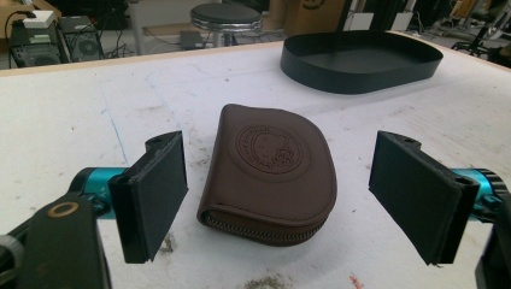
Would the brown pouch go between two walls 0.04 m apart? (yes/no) no
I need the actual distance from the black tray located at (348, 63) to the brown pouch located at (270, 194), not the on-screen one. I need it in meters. Approximately 0.358 m.
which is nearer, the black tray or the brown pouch The brown pouch, I think.
